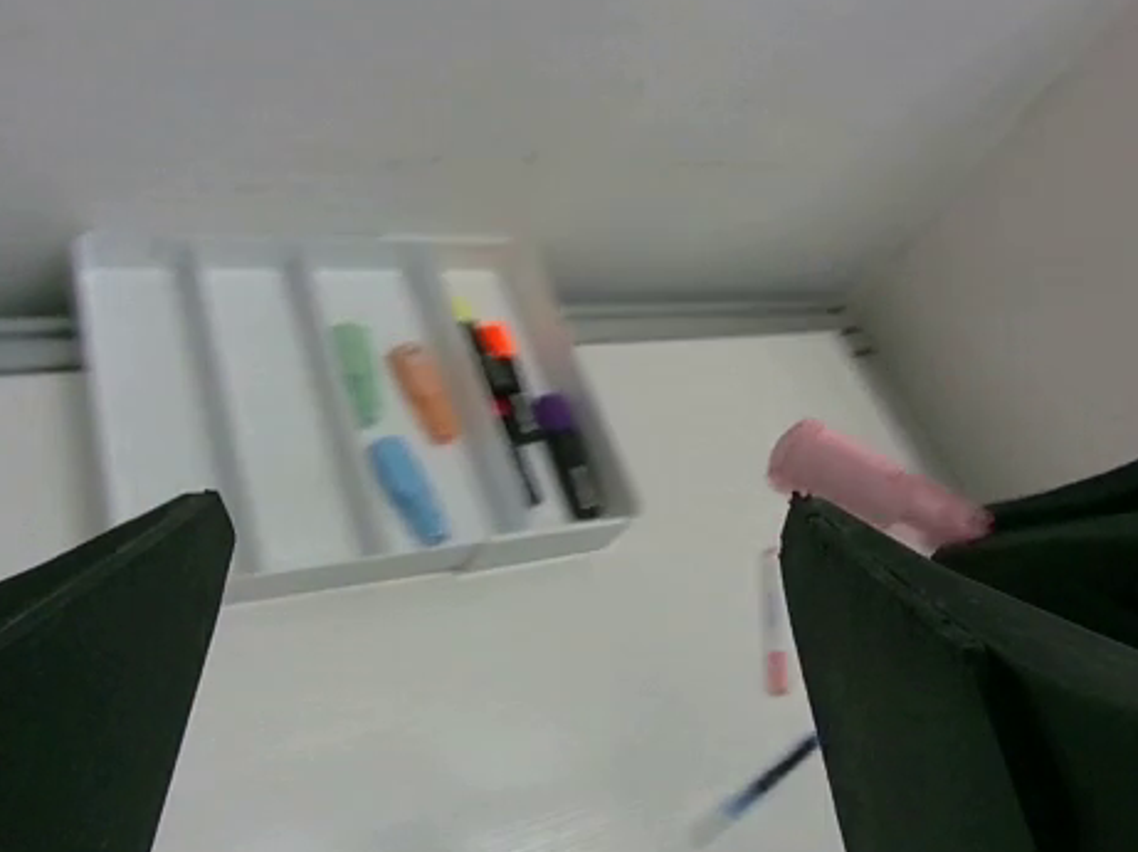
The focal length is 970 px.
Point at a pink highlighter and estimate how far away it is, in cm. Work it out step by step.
Pixel: (818, 463)
Edges: (775, 444), (961, 541)
Span in the image = sqrt((961 - 775)^2 + (541 - 444)^2) = 210 px
Physical span ≈ 7.5 cm
Depth = focal length * physical span / span in the image = 970 * 7.5 / 210 = 34.6 cm
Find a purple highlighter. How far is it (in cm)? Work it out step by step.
Pixel: (556, 418)
Edges: (548, 396), (590, 517)
Span in the image = sqrt((590 - 548)^2 + (517 - 396)^2) = 128 px
Physical span ≈ 10.3 cm
Depth = focal length * physical span / span in the image = 970 * 10.3 / 128 = 78.1 cm
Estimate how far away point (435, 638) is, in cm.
62.4
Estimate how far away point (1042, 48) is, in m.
0.844
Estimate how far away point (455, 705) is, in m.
0.604
